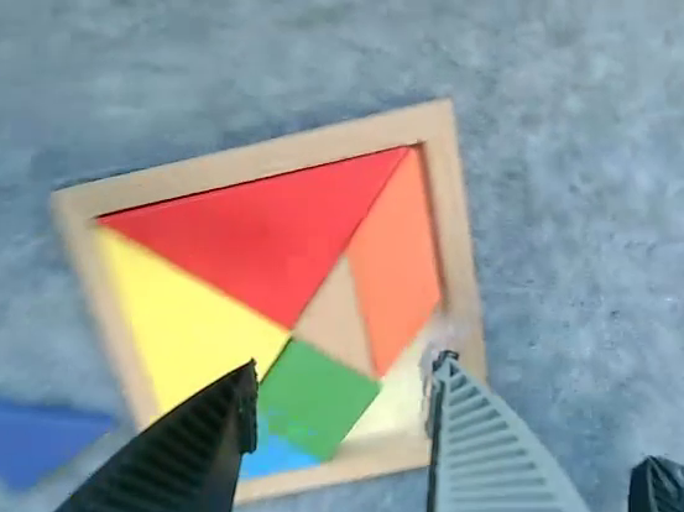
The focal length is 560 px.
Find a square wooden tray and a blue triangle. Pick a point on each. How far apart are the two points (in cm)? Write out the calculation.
Square wooden tray: pixel (445, 235), depth: about 17.2 cm
Blue triangle: pixel (10, 433), depth: about 19.1 cm
Offset in the image plane: about 15.8 cm
Depth offset = 19.1 - 17.2 = 1.9 cm
Distance = sqrt(offset in the image plane^2 + depth offset^2) = sqrt(15.8^2 + 1.9^2) = 15.9 cm
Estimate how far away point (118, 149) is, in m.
0.170
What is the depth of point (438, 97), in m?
0.166
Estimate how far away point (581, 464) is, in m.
0.208
